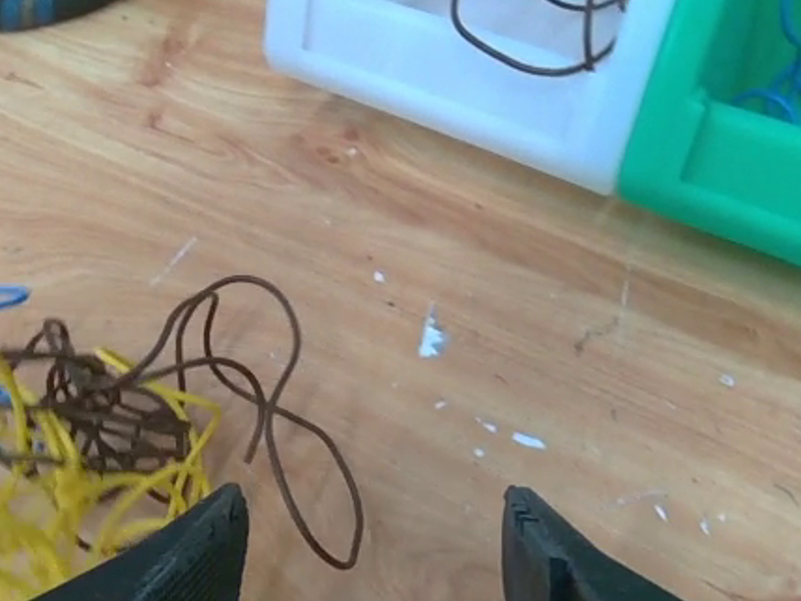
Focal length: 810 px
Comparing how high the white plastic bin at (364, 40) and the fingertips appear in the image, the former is higher.
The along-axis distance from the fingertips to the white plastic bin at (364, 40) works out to 0.15 meters.
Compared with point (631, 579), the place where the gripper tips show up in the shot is higher.
